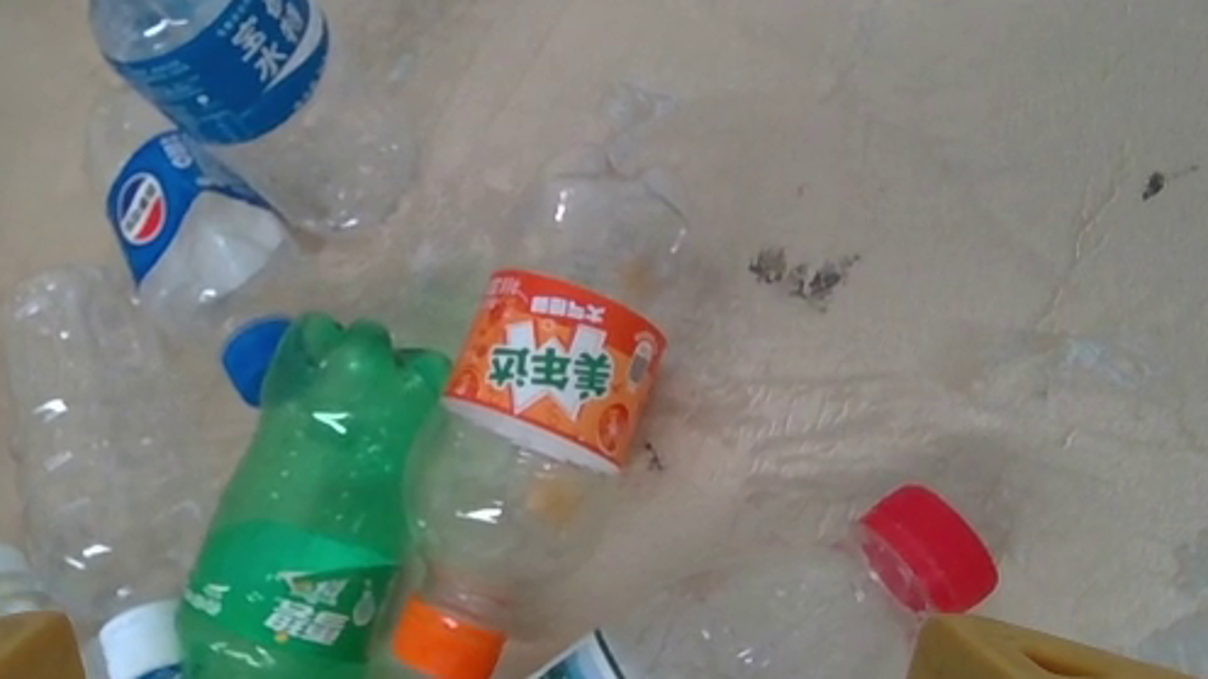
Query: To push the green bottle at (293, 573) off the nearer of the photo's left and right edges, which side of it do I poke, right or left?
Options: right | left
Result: right
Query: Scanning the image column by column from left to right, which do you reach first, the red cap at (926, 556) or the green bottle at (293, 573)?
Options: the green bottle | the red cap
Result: the green bottle
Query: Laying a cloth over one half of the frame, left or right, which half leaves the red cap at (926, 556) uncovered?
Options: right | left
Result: left
